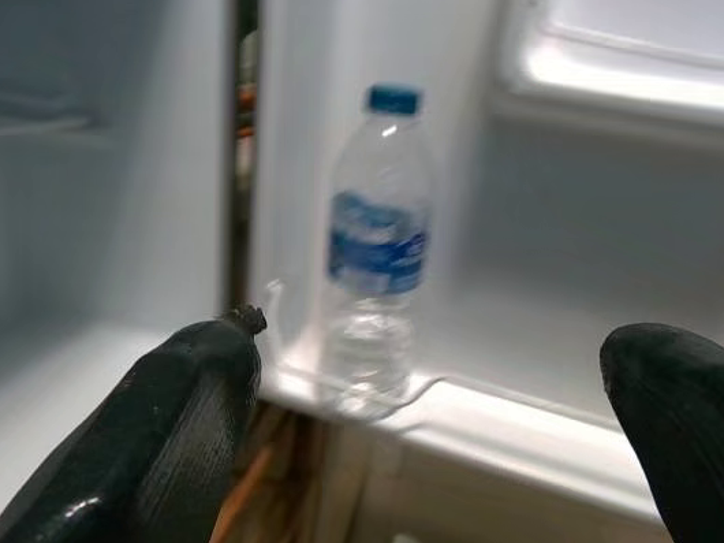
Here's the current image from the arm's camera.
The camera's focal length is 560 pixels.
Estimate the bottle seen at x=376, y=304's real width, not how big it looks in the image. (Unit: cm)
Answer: 6.4 cm
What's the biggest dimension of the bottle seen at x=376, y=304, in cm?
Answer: 22.3 cm
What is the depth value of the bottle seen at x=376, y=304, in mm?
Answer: 370 mm
